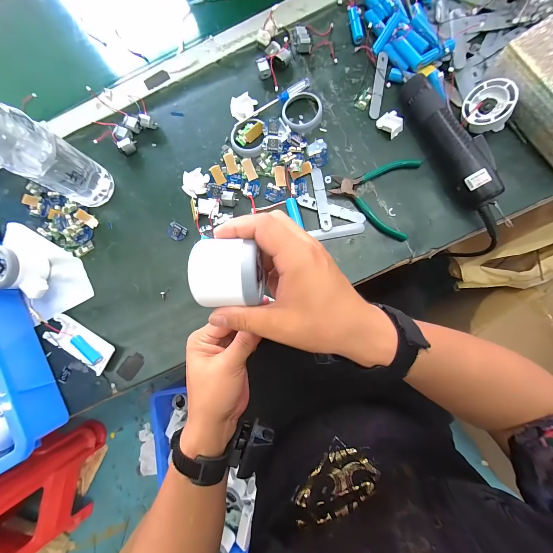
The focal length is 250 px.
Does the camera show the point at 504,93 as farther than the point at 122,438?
No

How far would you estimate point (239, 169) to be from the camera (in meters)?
0.37

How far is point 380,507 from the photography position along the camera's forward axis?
238 mm

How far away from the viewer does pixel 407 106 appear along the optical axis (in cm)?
34.7

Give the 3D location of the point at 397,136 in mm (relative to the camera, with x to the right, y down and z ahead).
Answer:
(171, -197, 358)

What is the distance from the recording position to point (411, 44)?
1.129 feet

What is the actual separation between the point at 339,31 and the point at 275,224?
39.1cm

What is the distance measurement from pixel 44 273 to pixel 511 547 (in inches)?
22.38

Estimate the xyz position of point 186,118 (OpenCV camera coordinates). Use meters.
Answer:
(-0.141, -0.247, 0.398)

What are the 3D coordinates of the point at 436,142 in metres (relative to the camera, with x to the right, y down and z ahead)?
(0.209, -0.175, 0.330)

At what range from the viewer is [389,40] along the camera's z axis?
359mm

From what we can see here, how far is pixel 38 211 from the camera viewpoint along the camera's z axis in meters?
0.40

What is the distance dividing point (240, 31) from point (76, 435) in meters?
1.33

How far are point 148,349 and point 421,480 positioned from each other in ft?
1.15

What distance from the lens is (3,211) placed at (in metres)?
0.41

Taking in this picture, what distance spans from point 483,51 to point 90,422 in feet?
5.16

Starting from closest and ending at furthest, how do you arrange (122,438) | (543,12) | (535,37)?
1. (535,37)
2. (543,12)
3. (122,438)

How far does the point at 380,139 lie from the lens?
362 mm

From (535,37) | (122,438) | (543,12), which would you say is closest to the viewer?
(535,37)

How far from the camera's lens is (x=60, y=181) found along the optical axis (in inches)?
12.44

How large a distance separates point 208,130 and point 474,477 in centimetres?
65.4

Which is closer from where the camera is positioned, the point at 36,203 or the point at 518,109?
the point at 518,109

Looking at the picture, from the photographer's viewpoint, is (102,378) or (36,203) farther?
(36,203)
